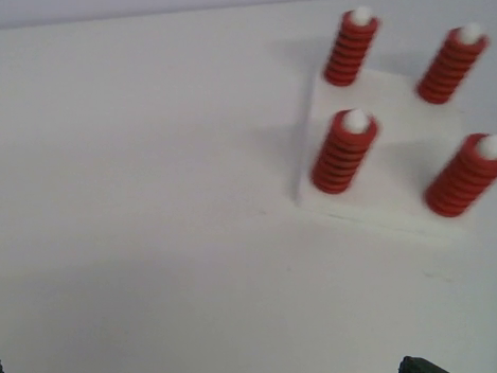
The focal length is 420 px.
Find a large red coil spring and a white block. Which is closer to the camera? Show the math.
Large red coil spring: at (468, 173), depth ≈ 25.2 cm
White block: at (422, 134), depth ≈ 32.6 cm
Depths: 25.2 < 32.6
Closer: large red coil spring
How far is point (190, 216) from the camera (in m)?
0.295
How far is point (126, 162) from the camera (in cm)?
32.1
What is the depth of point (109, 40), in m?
0.404
